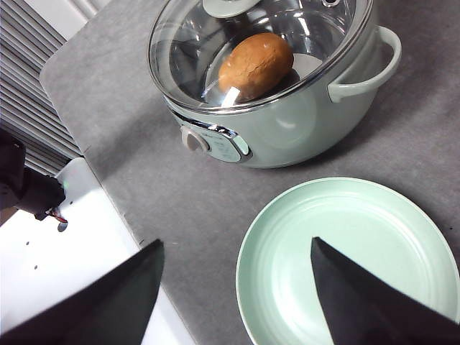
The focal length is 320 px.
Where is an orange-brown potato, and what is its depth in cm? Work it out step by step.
Position in the image: (255, 65)
Edges: (235, 86), (282, 39)
Apparent size = sqrt((282 - 235)**2 + (86 - 39)**2) = 66 px
True size ~ 7.5 cm
Depth = focal length * true size / apparent size = 320 * 7.5 / 66 = 36.4 cm
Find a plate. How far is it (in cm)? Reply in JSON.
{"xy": [366, 226], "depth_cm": 33.2}
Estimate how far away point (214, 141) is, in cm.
34.1
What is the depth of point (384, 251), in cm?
31.7
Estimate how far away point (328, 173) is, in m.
0.38
